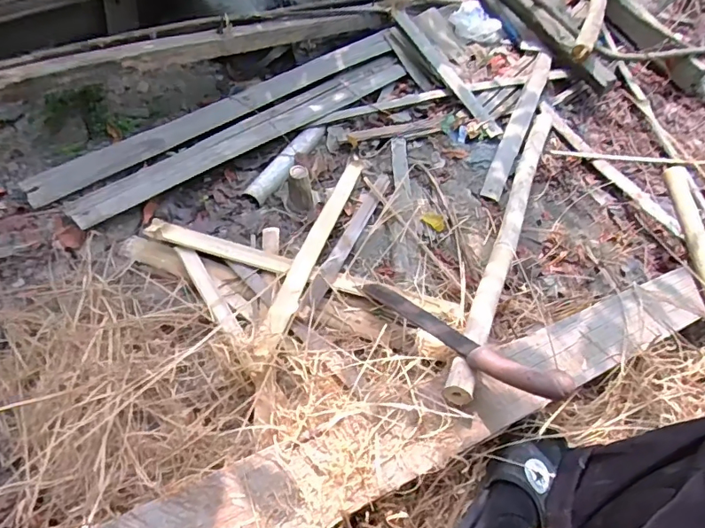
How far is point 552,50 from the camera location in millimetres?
1403

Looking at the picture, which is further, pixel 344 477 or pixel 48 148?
pixel 48 148

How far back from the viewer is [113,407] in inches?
26.78

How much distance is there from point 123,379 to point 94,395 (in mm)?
38

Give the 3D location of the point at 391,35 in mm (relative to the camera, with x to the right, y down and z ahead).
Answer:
(108, -622, 1350)

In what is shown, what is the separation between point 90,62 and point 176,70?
0.335 m

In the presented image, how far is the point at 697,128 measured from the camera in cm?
139.5

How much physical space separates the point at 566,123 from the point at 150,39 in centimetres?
100.7

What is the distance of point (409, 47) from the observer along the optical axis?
133.8 centimetres

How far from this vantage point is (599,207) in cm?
110.7

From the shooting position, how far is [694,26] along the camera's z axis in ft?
5.945

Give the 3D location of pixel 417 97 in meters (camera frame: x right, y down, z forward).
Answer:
(0.166, -0.421, 1.249)

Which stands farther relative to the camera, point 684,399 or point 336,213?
point 336,213

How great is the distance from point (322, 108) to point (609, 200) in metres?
0.711

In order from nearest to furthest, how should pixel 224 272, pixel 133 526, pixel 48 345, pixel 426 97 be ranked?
1. pixel 133 526
2. pixel 48 345
3. pixel 224 272
4. pixel 426 97

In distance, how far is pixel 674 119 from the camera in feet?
4.663

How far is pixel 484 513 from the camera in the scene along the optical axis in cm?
64.1

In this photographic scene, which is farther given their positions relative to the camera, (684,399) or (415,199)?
(415,199)

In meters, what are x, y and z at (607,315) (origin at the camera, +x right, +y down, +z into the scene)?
(0.420, 0.086, 0.787)

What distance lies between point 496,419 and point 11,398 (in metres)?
0.664

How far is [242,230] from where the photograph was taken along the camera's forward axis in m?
1.005

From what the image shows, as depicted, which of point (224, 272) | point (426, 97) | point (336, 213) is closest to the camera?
point (224, 272)

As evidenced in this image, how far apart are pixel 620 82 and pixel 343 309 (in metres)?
1.190
